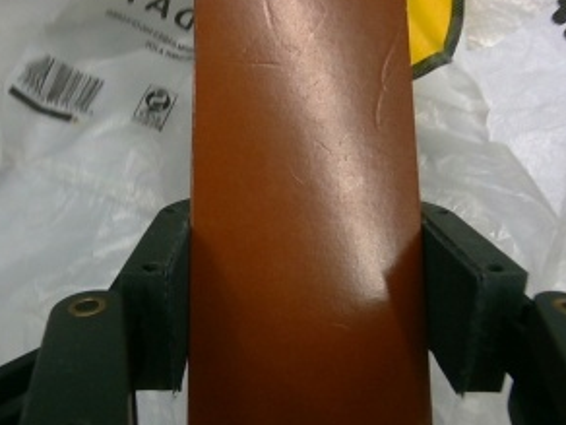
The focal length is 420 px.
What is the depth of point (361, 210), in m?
0.089
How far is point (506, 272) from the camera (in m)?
0.071
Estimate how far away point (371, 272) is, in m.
0.087
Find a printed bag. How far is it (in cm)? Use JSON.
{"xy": [30, 165], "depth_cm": 17.9}
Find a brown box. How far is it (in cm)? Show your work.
Location: (305, 165)
Opposite edges: (192, 203), (419, 203)
Span in pixels = 419 − 192 = 227 px
Actual span ≈ 4.8 cm
Depth = focal length × actual span / span in pixels = 420 × 4.8 / 227 = 8.9 cm
